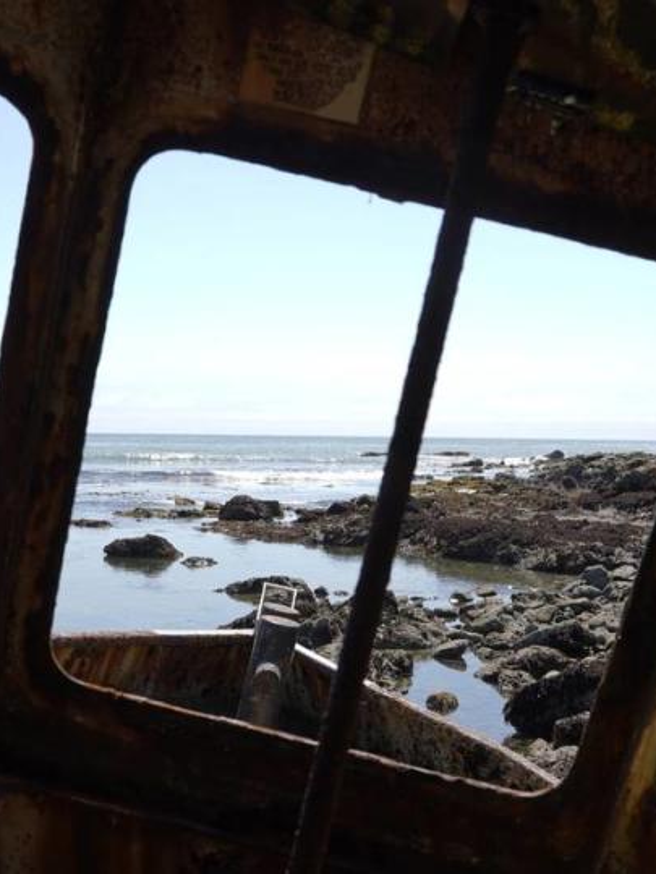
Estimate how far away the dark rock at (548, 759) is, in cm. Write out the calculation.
Edges: (528, 751), (573, 763)
True size ≈ 29.7 cm
Apparent size = sqrt((573 - 528)^2 + (763 - 751)^2) = 47 px
Focal length ≈ 1080 px
Depth = focal length * true size / apparent size = 1080 * 29.7 / 47 = 682.5 cm
